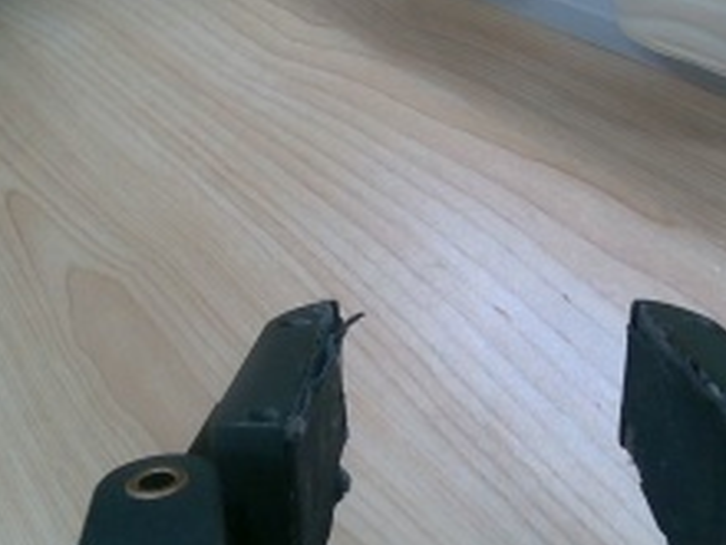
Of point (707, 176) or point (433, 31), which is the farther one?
point (433, 31)

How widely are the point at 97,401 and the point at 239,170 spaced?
3.52 inches

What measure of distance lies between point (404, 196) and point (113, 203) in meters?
0.11

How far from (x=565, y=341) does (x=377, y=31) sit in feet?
0.48

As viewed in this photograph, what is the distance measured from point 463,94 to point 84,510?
0.17 metres

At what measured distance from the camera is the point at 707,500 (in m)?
0.07

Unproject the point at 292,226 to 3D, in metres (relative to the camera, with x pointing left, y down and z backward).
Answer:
(0.022, -0.014, -0.232)

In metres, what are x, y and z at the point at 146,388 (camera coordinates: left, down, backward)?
(0.063, 0.034, -0.216)

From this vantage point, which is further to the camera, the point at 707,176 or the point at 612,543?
the point at 707,176

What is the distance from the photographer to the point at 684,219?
18.5 cm

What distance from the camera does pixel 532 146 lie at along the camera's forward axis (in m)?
0.22

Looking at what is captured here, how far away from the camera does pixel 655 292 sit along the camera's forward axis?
0.18m

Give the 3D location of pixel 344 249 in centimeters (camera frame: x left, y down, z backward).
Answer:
(0.5, -0.7, -21.9)

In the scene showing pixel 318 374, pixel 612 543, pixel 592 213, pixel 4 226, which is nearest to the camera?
pixel 318 374

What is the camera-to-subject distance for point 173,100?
0.29m

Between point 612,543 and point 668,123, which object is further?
point 668,123

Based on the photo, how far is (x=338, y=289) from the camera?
0.696 ft

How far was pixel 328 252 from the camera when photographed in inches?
8.69

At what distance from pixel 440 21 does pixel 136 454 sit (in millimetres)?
177

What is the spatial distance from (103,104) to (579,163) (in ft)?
0.64

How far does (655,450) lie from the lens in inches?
3.46

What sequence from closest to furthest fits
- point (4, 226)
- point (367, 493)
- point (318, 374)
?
point (318, 374), point (367, 493), point (4, 226)

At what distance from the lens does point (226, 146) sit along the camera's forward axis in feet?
0.86
